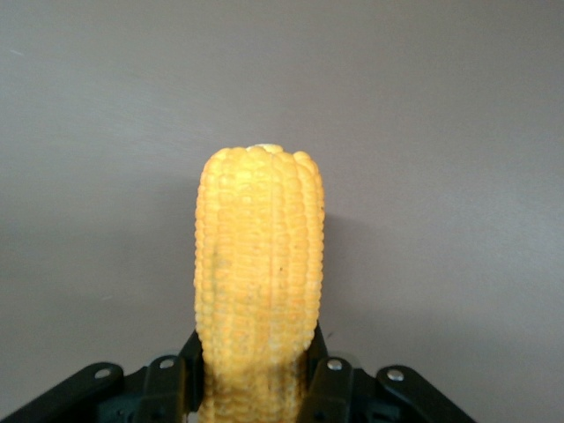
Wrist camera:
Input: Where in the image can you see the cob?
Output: x=261, y=246
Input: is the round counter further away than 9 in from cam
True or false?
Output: Round counter not found
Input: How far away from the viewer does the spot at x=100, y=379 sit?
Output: Around 4.1 in
